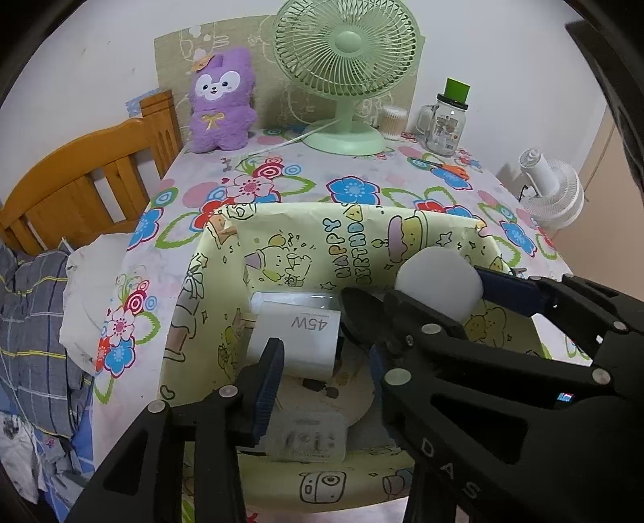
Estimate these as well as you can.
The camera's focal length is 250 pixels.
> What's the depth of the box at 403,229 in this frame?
Somewhere near 16.1 cm.
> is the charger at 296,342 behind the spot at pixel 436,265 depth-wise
yes
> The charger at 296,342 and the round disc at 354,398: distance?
Somewhere around 5.8 cm.
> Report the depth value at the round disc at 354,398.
I'd say 15.6 cm.
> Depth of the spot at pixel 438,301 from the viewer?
Estimated at 11.3 cm.
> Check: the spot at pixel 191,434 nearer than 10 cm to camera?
yes
